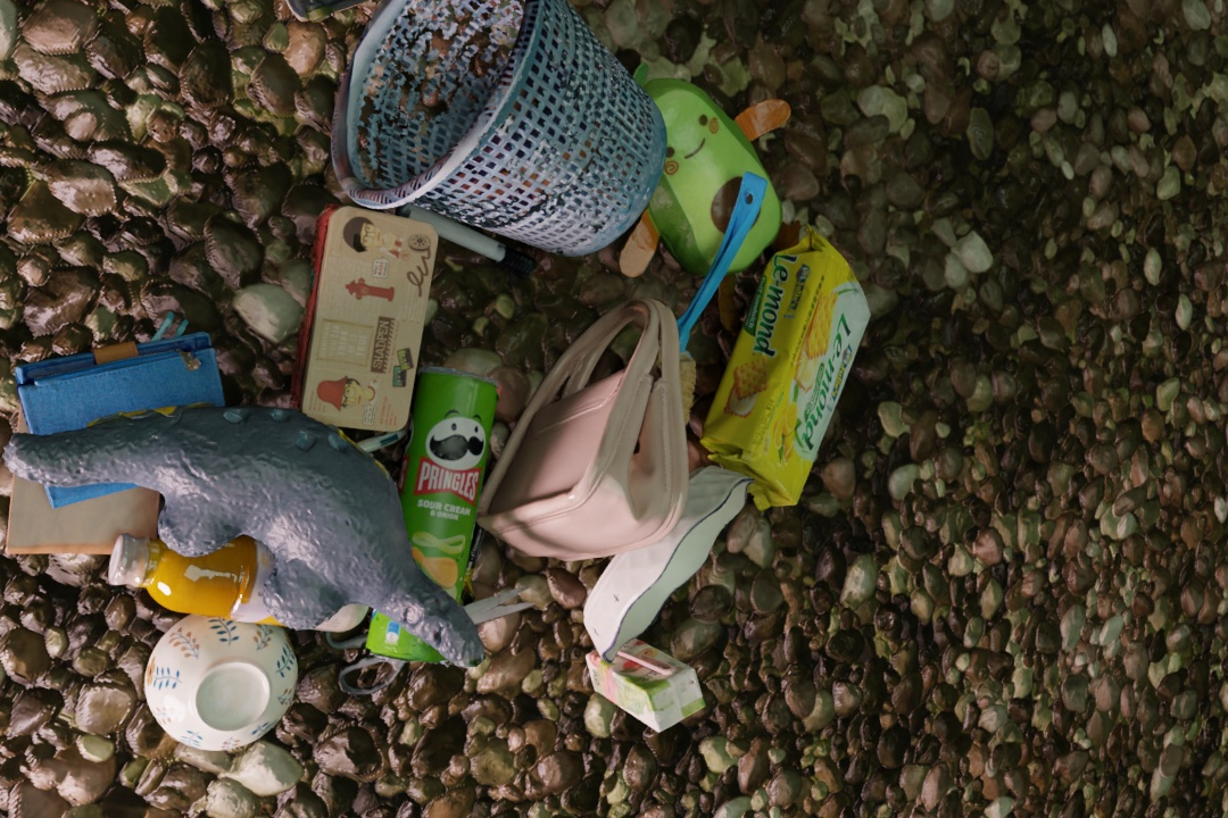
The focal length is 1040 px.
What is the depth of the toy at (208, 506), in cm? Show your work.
Opposite edges: (74, 430), (481, 661)
Physical size ≈ 33.8 cm
Size in the image = √((481 - 74)² + (661 - 430)²) = 468 px
Distance = focal length × physical size / size in the image = 1040 × 33.8 / 468 = 75.1 cm
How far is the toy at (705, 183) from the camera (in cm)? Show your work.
Opposite edges: (641, 65), (641, 275)
Physical size ≈ 19.1 cm
Size in the image = 275 - 65 = 210 px
Distance = focal length × physical size / size in the image = 1040 × 19.1 / 210 = 94.6 cm
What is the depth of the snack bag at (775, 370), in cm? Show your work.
Opposite edges: (842, 255), (749, 491)
Physical size ≈ 24.1 cm
Size in the image = √((842 - 749)² + (491 - 255)²) = 254 px
Distance = focal length × physical size / size in the image = 1040 × 24.1 / 254 = 98.7 cm
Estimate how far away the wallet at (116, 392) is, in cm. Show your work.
Opposite edges: (27, 432), (222, 384)
Physical size ≈ 14.6 cm
Size in the image = √((222 - 27)² + (432 - 384)²) = 201 px
Distance = focal length × physical size / size in the image = 1040 × 14.6 / 201 = 75.5 cm
